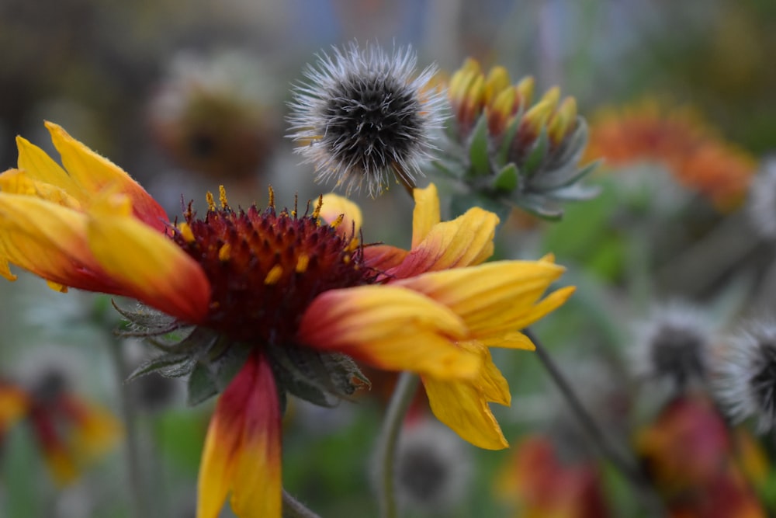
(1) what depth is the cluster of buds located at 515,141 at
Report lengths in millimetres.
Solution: 183 millimetres
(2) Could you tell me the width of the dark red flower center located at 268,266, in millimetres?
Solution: 27 millimetres
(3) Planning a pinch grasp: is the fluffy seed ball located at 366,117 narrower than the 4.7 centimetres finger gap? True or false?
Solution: true
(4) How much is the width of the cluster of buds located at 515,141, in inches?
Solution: 1.0 inches
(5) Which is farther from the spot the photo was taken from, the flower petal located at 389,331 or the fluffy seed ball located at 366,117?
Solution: the fluffy seed ball
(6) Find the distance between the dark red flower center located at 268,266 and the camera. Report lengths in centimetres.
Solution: 15.7 centimetres
